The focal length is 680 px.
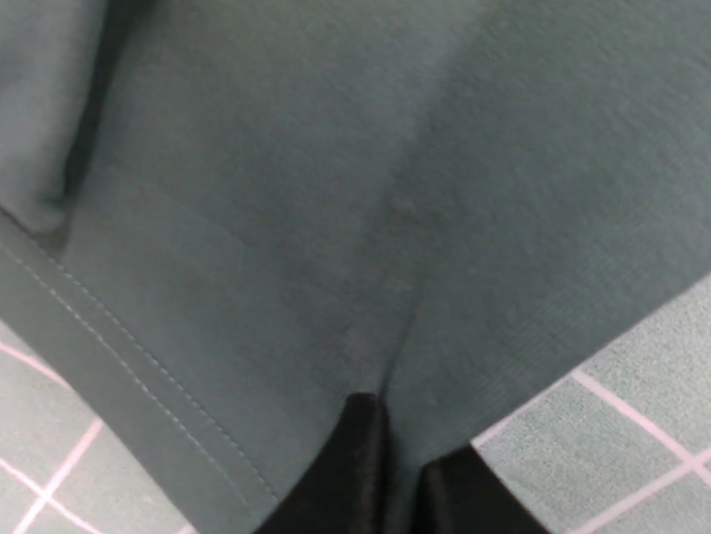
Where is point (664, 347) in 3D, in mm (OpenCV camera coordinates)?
(75, 20, 161)

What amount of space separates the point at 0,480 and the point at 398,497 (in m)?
0.190

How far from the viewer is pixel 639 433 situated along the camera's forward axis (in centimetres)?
17.5

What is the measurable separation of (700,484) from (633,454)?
0.068 feet

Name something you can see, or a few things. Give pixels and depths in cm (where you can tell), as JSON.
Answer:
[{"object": "stitched hem", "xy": [85, 357]}, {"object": "checked counter", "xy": [707, 386], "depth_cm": 16.4}]

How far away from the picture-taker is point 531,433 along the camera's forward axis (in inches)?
7.13

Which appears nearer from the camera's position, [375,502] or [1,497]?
[375,502]

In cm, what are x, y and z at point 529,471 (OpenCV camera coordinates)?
(4.9, 5.7, 18.7)

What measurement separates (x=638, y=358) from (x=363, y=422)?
0.093 m

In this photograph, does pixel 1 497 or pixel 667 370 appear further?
pixel 1 497

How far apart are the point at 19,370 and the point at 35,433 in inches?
1.03

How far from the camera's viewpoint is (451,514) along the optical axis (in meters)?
0.077

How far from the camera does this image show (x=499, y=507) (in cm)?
7.9

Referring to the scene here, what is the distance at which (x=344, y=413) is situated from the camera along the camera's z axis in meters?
0.106

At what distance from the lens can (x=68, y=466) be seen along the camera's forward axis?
224mm

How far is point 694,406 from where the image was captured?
0.168 metres

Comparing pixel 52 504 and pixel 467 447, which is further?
pixel 52 504

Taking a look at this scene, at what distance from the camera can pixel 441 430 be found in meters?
0.099
